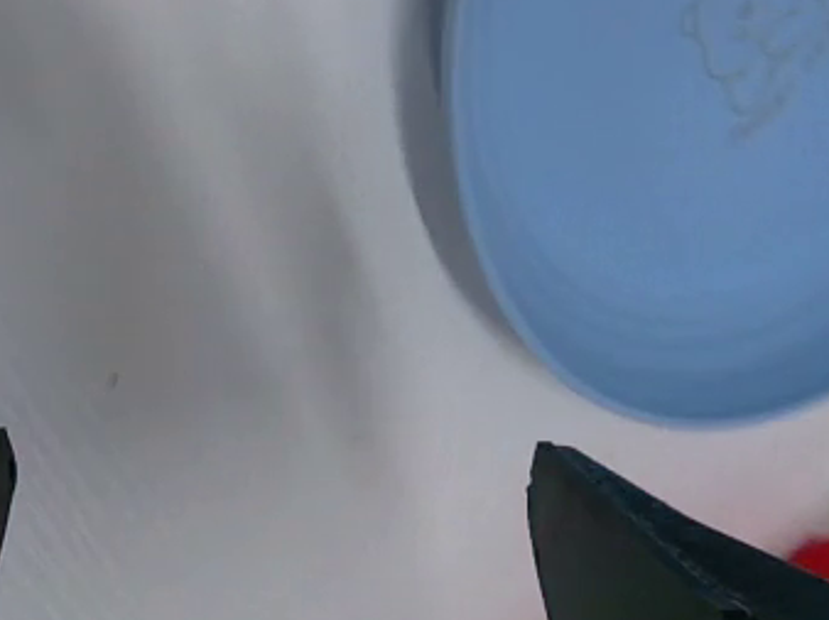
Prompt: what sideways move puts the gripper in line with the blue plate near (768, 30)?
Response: 120 millimeters right

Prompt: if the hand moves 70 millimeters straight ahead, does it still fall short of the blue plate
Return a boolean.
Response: true

